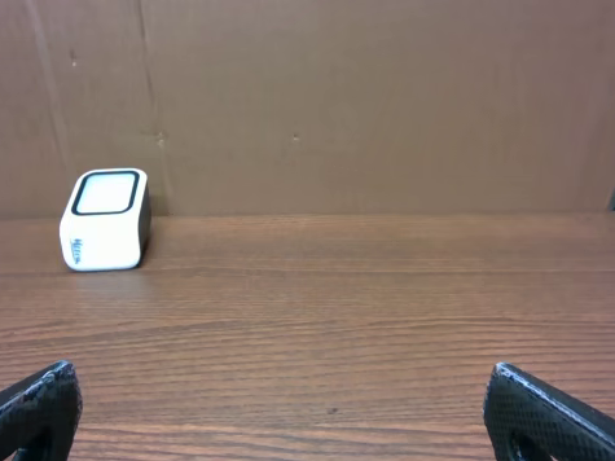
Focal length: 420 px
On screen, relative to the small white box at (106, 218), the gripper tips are lower.
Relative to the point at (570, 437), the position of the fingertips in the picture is higher.
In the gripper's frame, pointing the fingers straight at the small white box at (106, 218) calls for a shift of 20.3 centimeters left and 11.6 centimeters down.
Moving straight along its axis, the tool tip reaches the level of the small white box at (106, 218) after 37.5 centimeters.
